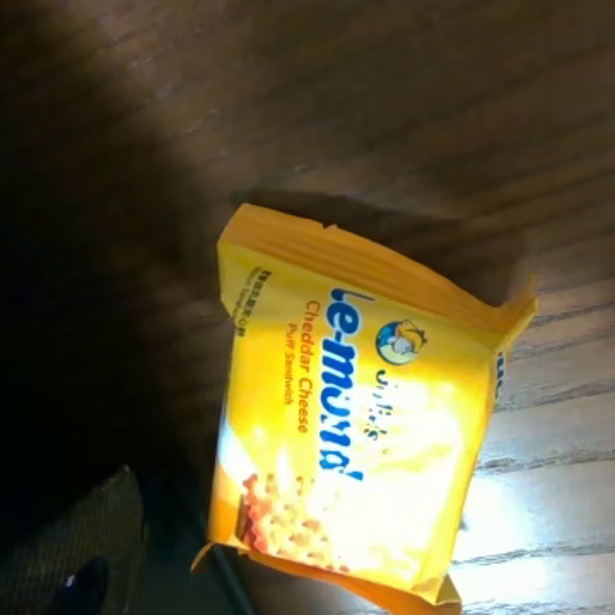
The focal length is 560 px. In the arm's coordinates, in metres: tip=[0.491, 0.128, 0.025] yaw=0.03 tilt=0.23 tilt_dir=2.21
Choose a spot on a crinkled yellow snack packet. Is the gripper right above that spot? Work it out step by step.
Crinkled yellow snack packet: pixel (369, 351)
Going straight down, the gripper lands at: (392, 478)
Gap right in the image ≈ -0.004 m
Gap up in the image ≈ 0.025 m
Image right, in the arm's axes = (cos(yaw), sin(yaw)) = (cos(0.03), sin(0.03)) = (1.000, 0.030)
Image up, in the arm's axes = (-sin(yaw), cos(yaw)) = (-0.030, 1.000)
Move = gap right × image right + gap up × image up = -0.004 × (1.000, 0.030) + 0.025 × (-0.030, 1.000) = (-0.005, 0.025) m
Target = tip + move = (0.491, 0.128) + (-0.005, 0.025) = (0.486, 0.153) m
Length of the move = √((-0.005)² + 0.025²) = 0.025 m
Lined up (within 0.02 m)? 0.025 ≥ 0.02, so no
